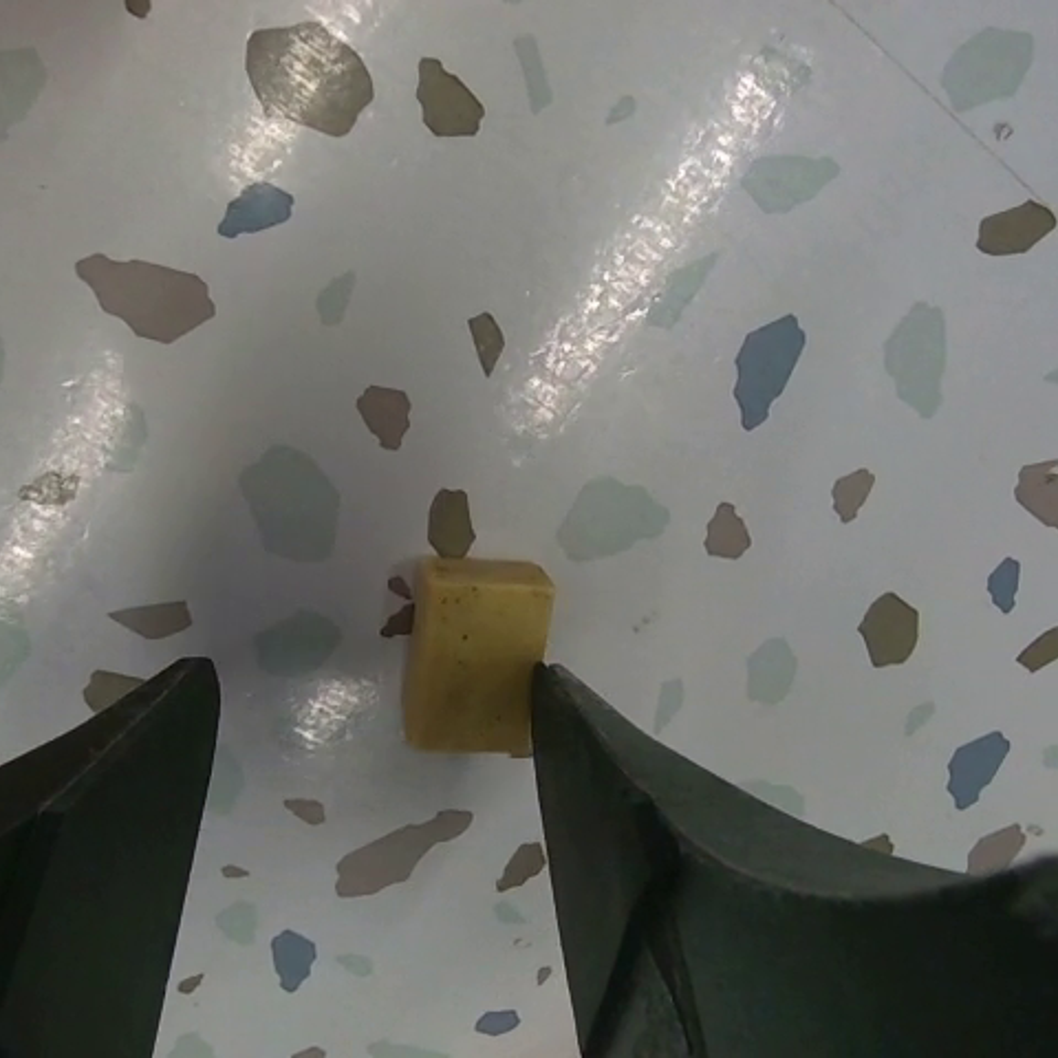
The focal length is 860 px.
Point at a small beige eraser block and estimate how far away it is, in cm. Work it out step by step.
Position in the image: (481, 607)
Edges: (467, 752), (488, 560)
Size in pixels = sqrt((488 - 467)^2 + (752 - 560)^2) = 193 px
Real size ≈ 3.4 cm
Distance from the camera = focal length * real size / size in pixels = 860 * 3.4 / 193 = 15.2 cm
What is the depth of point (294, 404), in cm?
14.2
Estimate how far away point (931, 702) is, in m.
0.175
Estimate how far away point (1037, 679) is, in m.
0.176
